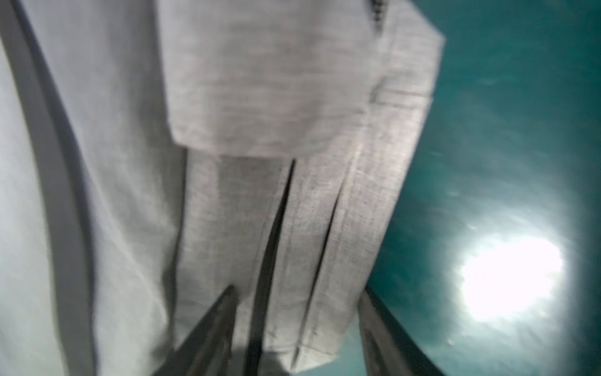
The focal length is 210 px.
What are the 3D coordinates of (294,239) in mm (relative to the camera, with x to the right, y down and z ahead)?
(-1, 20, 80)

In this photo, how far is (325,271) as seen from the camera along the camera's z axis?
85 millimetres

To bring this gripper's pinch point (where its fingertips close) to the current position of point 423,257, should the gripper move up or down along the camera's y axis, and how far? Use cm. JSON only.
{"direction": "up", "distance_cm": 2.5}

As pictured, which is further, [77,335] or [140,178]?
[77,335]

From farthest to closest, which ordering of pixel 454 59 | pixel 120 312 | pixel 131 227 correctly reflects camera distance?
pixel 120 312
pixel 131 227
pixel 454 59

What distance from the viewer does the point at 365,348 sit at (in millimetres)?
88

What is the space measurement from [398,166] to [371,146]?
0.011 m

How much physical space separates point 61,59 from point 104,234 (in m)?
0.073

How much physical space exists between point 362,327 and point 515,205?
0.232 feet

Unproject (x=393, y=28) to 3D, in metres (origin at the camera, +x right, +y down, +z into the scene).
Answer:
(0.028, -0.043, 0.062)

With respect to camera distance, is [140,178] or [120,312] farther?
[120,312]

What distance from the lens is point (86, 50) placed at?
69 mm

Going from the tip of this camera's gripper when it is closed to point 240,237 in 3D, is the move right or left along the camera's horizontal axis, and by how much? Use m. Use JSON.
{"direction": "left", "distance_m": 0.023}

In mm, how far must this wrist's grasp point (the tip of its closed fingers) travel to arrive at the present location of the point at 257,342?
26

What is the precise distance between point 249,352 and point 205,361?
1.65 inches

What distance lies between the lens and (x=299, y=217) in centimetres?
7.8

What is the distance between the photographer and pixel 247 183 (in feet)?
0.248

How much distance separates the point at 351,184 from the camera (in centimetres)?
7.5

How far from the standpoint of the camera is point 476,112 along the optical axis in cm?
6.1

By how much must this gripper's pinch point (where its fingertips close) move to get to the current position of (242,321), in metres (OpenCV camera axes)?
(-0.025, 0.007, -0.002)

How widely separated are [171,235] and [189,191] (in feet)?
0.067

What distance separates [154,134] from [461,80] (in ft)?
0.335

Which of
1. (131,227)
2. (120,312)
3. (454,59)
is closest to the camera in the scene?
(454,59)

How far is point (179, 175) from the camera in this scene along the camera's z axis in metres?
0.083

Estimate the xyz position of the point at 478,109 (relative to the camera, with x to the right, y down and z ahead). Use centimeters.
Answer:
(5.2, -2.0, 6.1)

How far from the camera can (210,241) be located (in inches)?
3.24

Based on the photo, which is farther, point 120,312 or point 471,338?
point 120,312
